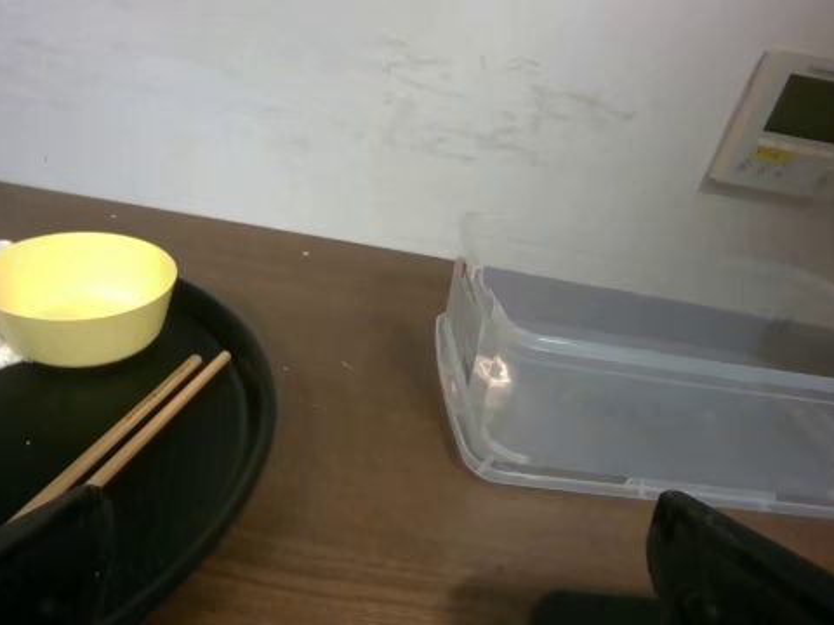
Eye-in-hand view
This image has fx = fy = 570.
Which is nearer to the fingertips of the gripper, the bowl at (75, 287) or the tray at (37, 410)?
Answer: My pick is the tray.
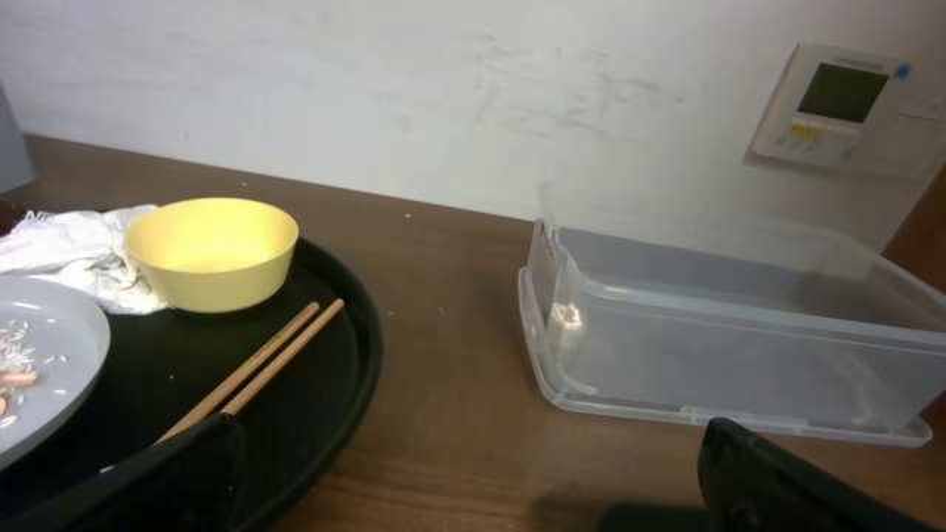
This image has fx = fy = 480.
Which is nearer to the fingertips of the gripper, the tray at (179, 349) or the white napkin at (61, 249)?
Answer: My pick is the tray.
